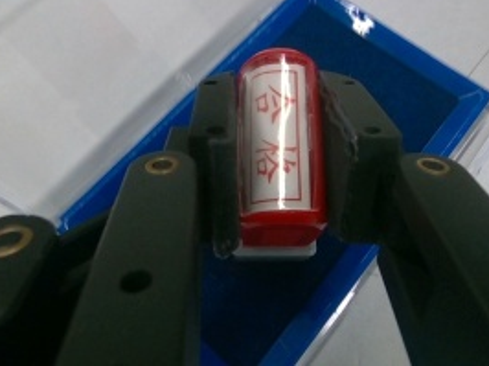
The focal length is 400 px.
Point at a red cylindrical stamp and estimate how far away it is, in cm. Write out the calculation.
Position in the image: (278, 109)
Edge pixels: (278, 48), (283, 245)
Apparent span = √((283 − 278)² + (245 − 48)²) = 197 px
Real span ≈ 5.2 cm
Distance = focal length × real span / apparent span = 400 × 5.2 / 197 = 10.6 cm
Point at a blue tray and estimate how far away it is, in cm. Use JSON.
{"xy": [271, 302], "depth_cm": 11.8}
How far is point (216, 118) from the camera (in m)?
0.09
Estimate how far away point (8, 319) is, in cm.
4.9
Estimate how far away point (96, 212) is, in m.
0.13
